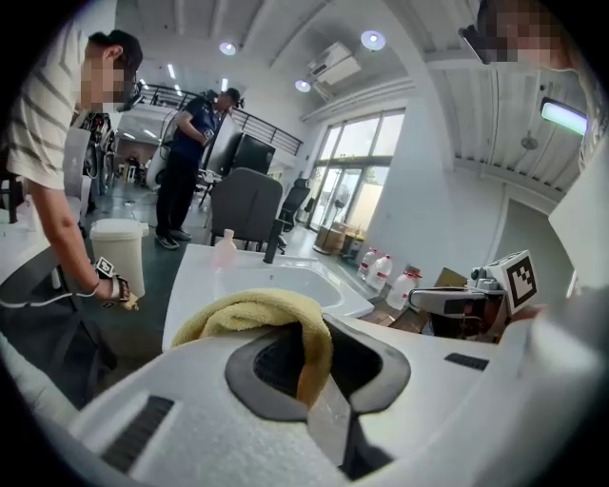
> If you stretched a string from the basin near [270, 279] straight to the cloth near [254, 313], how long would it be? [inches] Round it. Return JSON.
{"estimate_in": 19}
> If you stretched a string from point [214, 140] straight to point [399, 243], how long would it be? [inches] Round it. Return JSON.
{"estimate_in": 121}
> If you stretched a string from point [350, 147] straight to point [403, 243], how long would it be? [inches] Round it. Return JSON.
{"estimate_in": 139}
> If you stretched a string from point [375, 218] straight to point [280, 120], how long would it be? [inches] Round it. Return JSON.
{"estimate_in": 215}
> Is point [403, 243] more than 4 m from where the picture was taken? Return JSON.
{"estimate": false}
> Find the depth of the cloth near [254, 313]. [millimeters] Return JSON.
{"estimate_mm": 72}
